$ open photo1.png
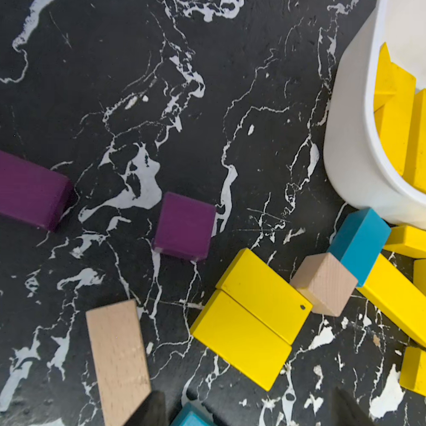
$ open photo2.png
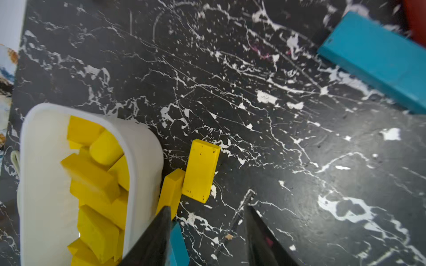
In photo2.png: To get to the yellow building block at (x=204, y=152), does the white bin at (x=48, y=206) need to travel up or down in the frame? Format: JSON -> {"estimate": "up"}
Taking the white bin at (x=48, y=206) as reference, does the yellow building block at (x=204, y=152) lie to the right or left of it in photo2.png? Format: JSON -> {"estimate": "right"}
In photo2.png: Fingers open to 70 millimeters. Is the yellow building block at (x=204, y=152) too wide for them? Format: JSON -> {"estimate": false}
